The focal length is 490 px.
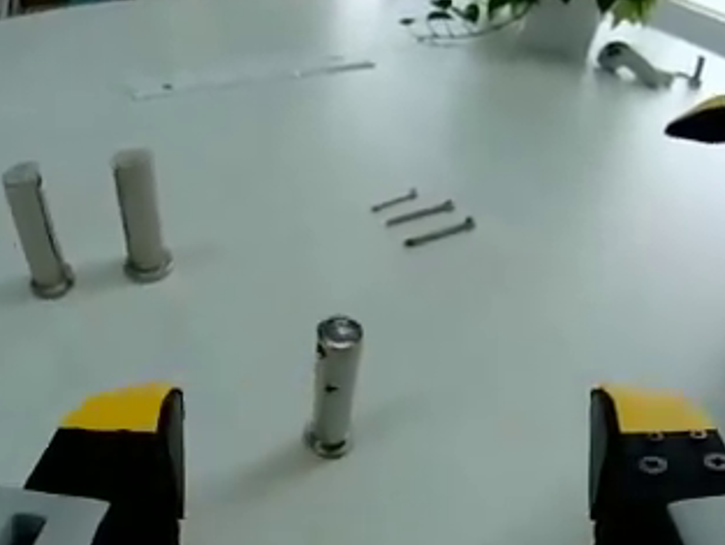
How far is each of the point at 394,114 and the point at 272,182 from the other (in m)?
0.17

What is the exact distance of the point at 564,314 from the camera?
0.814 ft

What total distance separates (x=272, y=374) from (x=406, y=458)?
0.07 meters

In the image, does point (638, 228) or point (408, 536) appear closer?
point (408, 536)

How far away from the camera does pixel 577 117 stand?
0.49 meters

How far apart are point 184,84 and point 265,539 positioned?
0.43m

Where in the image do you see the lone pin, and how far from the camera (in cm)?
(337, 388), 15.0 cm

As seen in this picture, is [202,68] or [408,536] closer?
[408,536]

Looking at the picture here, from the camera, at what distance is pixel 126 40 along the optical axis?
556 mm

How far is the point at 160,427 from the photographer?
94 mm

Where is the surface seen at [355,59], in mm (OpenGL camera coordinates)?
(-9, 258, -558)

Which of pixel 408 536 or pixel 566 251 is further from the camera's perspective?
pixel 566 251

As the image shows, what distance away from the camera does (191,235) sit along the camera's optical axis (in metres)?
0.27

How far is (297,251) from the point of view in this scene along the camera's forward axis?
0.27 meters

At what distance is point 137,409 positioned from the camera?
98mm

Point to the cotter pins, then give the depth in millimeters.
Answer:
(420,214), 306 millimeters

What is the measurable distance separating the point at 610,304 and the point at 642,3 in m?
0.74

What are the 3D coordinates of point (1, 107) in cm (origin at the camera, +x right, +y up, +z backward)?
(-36.0, 14.1, -36.7)

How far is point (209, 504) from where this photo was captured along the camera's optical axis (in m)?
0.15
